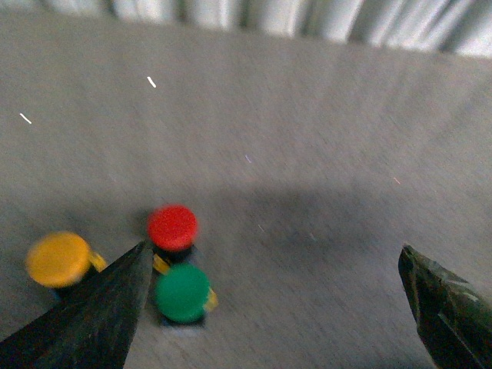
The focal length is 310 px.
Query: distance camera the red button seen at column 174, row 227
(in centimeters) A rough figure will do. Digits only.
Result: 24
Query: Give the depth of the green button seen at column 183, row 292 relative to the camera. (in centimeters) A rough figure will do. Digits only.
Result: 22
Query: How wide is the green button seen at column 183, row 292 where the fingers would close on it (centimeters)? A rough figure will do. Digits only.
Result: 4
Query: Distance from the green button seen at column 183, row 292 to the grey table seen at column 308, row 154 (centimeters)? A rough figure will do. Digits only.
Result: 29
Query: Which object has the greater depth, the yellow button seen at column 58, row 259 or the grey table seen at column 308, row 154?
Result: grey table
